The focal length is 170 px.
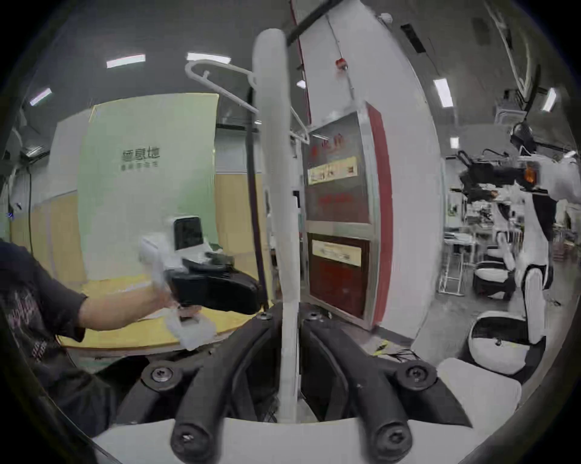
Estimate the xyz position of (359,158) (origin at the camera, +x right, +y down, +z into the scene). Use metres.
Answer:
(0.398, -0.432, 0.888)

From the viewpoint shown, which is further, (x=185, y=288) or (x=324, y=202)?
(x=324, y=202)

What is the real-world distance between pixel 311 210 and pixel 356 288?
65.5 cm

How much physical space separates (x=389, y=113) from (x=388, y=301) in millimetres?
1304

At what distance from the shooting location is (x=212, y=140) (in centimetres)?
108.6

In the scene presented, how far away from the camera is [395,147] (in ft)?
2.848

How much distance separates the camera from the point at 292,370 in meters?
0.073

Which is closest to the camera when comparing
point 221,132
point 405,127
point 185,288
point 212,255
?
point 185,288

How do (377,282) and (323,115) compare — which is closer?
(377,282)

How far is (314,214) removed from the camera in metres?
1.277

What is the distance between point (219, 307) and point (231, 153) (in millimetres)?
5308

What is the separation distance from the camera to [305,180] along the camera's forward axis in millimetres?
1295

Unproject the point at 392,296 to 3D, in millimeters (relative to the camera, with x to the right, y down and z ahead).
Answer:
(709, 448, 1012)

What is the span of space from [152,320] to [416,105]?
1.704 m

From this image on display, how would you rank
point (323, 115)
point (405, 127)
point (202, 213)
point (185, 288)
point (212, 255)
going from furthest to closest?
point (323, 115) → point (202, 213) → point (405, 127) → point (212, 255) → point (185, 288)

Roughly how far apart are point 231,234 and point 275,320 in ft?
4.042

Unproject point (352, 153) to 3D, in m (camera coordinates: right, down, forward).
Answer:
(0.374, -0.475, 0.916)

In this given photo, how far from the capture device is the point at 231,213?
122.9 cm

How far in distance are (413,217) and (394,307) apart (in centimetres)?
63.8

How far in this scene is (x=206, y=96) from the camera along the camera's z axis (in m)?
0.991

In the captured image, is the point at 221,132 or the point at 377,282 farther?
the point at 221,132

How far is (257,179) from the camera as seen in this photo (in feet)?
4.383

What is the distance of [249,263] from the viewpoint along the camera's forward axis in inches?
53.14
